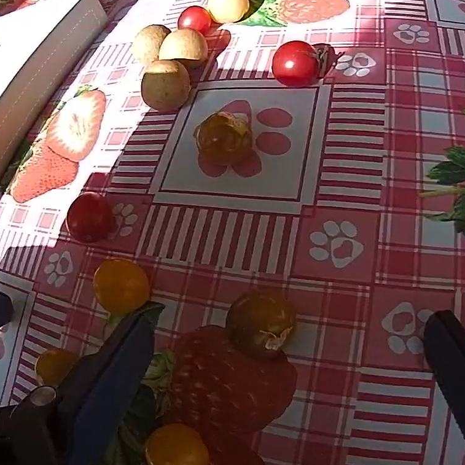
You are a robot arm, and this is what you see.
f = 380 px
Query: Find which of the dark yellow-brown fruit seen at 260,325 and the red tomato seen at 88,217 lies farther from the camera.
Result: The red tomato
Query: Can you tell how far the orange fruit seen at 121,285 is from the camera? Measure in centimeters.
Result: ~12.7 centimeters
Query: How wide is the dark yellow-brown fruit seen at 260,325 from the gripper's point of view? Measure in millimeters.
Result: ~20 millimeters
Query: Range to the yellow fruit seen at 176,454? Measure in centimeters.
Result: ~9.8 centimeters
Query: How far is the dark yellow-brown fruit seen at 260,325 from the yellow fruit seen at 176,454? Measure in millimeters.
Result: ~51 millimeters
